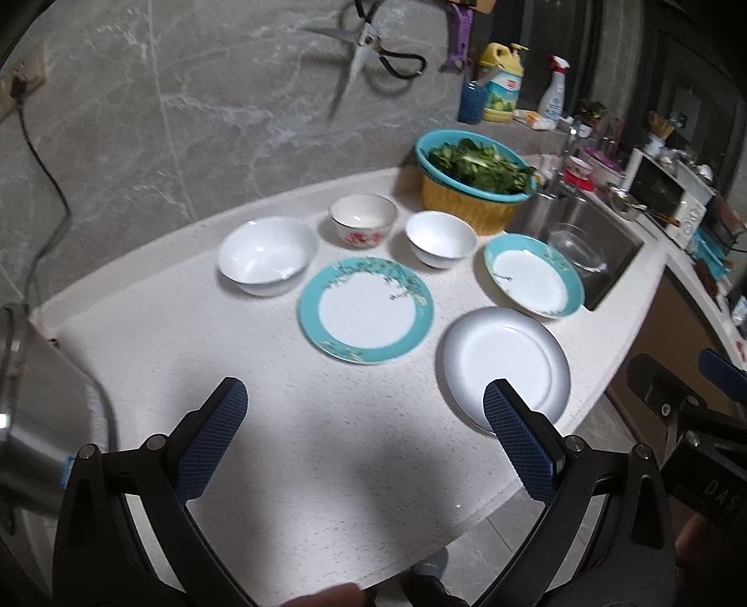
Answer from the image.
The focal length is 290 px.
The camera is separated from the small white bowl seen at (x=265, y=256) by 56 cm.
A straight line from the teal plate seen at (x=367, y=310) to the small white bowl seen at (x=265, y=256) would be 25 cm long.
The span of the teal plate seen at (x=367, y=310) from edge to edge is 22 cm.
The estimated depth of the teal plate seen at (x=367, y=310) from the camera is 49 cm.
